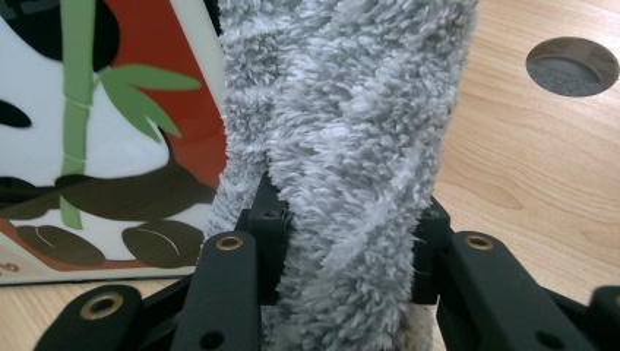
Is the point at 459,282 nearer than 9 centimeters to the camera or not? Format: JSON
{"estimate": true}

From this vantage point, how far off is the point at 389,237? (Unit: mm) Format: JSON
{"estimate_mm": 72}

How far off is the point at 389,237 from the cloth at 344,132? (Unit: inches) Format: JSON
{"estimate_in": 1.0}

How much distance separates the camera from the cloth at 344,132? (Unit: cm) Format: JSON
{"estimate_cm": 7.3}

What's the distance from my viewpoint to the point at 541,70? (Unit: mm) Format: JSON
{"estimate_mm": 204}

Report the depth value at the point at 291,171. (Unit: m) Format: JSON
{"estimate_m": 0.078}

